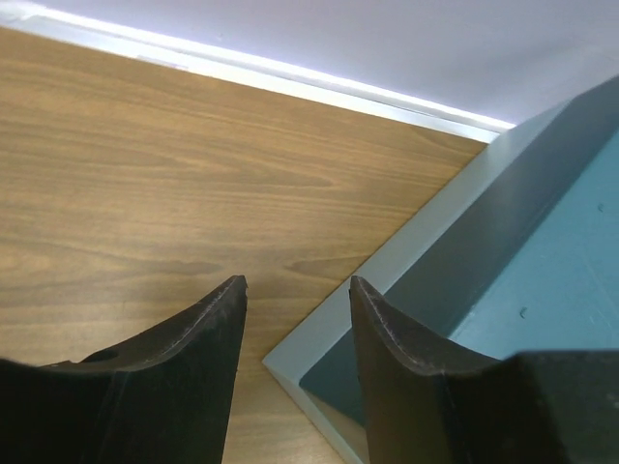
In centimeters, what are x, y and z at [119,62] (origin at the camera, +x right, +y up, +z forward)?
(-14.1, 12.8, 27.4)

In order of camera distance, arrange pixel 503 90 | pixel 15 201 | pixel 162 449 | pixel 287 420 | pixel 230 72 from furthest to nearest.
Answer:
pixel 503 90, pixel 230 72, pixel 287 420, pixel 15 201, pixel 162 449

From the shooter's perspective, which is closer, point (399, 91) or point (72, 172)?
point (72, 172)

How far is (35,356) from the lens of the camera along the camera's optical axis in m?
0.230

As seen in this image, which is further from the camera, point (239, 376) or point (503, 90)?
point (503, 90)

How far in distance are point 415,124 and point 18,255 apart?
1.092ft

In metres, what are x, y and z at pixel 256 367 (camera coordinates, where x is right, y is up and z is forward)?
(-0.040, -0.096, 0.276)

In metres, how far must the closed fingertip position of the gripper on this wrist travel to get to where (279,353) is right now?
0.132

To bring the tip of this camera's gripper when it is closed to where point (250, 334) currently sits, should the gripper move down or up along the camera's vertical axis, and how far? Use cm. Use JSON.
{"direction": "down", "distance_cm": 5.3}

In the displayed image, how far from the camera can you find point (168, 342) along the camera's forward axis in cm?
8.3

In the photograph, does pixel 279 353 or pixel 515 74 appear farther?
pixel 515 74

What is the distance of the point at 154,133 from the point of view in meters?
0.275

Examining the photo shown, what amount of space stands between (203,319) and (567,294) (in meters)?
0.163

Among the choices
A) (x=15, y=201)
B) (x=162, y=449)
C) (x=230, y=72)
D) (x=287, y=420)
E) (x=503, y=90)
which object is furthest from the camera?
(x=503, y=90)

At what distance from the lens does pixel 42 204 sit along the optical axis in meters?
0.244

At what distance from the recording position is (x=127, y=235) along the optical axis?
0.259m

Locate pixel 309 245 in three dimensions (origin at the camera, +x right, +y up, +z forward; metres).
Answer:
(-0.002, -0.007, 0.305)

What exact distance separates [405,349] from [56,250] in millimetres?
248

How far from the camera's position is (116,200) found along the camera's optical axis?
0.260 meters

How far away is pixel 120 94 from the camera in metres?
0.271

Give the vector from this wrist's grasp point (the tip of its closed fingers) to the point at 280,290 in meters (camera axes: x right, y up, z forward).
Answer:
(-0.018, -0.023, 0.142)

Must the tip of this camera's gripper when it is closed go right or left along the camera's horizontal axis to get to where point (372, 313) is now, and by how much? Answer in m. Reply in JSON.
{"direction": "right", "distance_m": 0.023}

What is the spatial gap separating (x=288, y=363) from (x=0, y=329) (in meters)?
0.176

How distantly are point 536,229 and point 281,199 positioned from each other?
182mm

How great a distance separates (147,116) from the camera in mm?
275

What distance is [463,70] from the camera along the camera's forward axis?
0.324 meters

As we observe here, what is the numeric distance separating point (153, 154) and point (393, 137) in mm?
208
